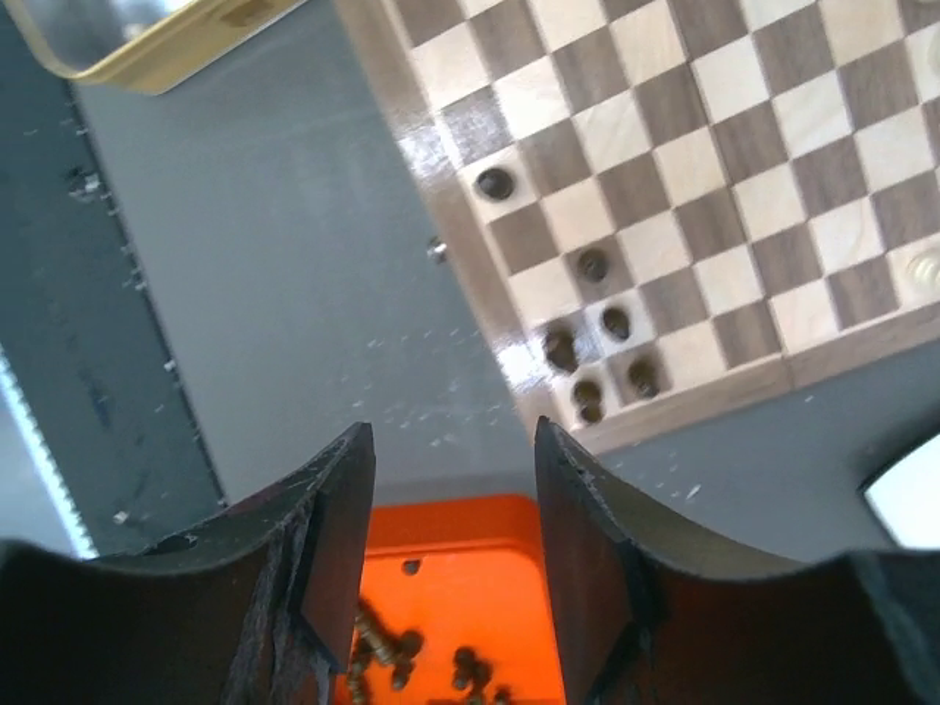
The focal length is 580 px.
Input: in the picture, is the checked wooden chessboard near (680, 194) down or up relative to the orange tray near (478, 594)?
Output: Up
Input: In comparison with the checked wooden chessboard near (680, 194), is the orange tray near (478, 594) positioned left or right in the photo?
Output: Left
